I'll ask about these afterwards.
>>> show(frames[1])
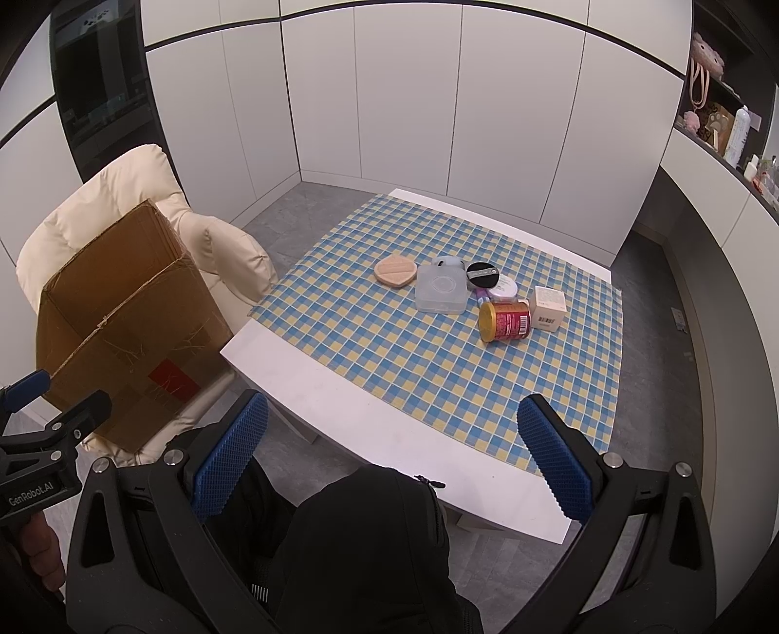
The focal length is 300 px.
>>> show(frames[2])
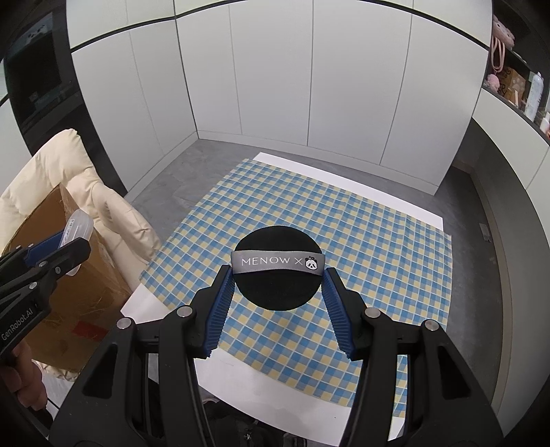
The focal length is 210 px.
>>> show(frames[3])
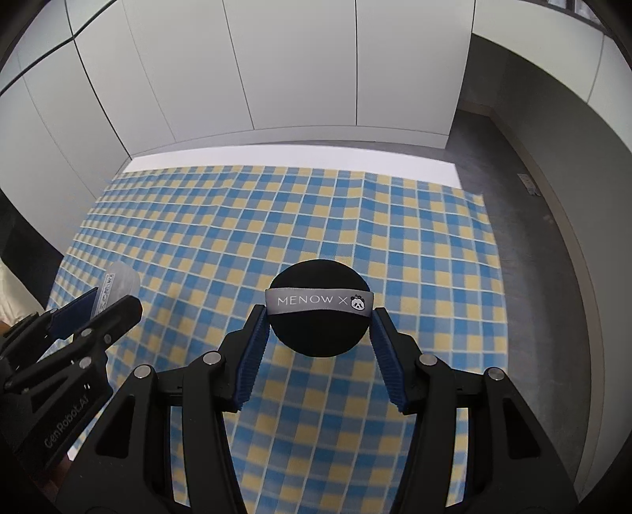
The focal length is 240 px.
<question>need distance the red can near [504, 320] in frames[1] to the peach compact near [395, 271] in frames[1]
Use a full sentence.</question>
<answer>The red can near [504, 320] in frames[1] and the peach compact near [395, 271] in frames[1] sit about 19.1 centimeters from each other.</answer>
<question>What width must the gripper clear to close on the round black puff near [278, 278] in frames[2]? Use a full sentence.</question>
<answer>The round black puff near [278, 278] in frames[2] is approximately 5.0 centimeters in width.</answer>
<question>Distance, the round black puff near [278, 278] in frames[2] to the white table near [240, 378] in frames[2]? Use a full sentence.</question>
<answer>The estimated distance from the white table near [240, 378] in frames[2] to the round black puff near [278, 278] in frames[2] is 25.3 centimeters.</answer>
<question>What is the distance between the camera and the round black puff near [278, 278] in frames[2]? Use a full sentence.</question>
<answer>The round black puff near [278, 278] in frames[2] is at a depth of 11.0 centimeters.</answer>
